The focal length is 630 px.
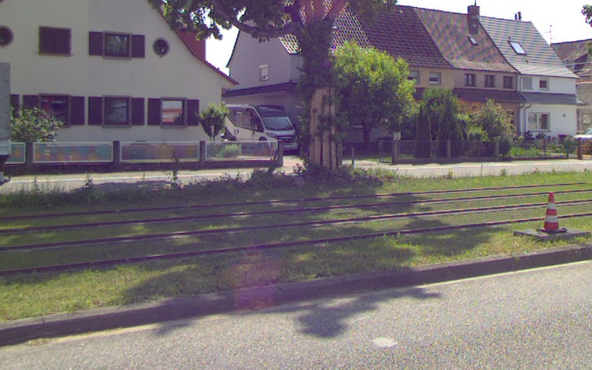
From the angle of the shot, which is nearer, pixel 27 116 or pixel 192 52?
pixel 27 116

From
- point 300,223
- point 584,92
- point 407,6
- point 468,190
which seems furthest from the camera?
point 584,92

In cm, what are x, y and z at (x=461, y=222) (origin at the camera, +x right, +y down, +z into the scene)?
(258, 56, 982)

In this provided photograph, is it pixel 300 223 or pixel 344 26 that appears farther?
pixel 344 26

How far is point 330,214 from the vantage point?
10.5 meters

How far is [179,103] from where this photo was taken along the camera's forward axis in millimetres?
29881

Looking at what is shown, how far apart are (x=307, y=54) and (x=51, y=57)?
14164 millimetres

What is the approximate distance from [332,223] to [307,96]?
834 cm

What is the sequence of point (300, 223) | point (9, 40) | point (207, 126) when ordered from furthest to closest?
point (207, 126), point (9, 40), point (300, 223)

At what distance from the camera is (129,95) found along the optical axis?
93.3ft

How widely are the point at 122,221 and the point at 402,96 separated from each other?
25.8 metres

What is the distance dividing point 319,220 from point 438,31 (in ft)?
126

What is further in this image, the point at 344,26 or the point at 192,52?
the point at 344,26

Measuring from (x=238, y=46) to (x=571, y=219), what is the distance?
3522 cm

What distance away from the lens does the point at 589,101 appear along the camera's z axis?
177 feet

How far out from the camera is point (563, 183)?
16.5 m

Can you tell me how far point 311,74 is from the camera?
17.4 m

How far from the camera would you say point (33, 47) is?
2635 centimetres

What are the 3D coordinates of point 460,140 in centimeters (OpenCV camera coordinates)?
(880, -226, 3336)

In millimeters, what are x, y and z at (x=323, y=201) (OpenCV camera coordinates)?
(565, 304, 12732)

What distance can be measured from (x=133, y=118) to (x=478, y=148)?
1717 centimetres

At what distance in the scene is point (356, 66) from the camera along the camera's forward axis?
110ft

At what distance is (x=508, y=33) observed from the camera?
4947 cm
